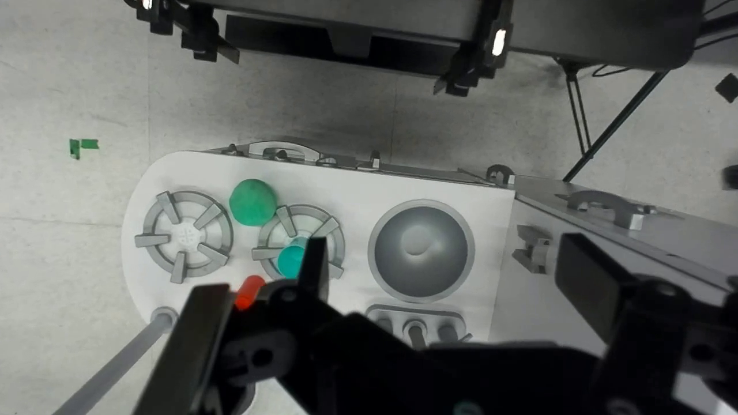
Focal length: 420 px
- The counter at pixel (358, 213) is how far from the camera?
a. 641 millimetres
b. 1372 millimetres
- a. 641 millimetres
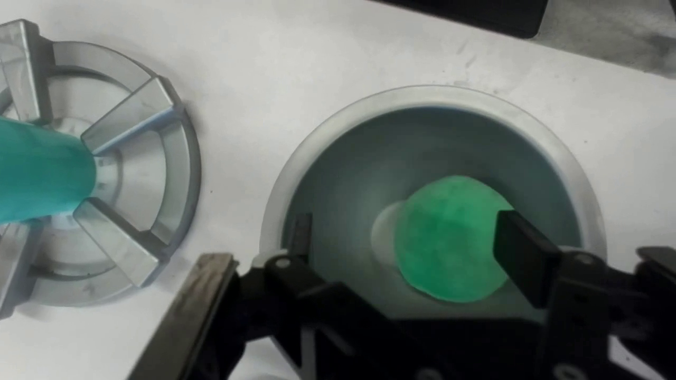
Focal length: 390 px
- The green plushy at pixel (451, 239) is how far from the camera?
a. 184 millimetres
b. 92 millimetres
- a. 184 millimetres
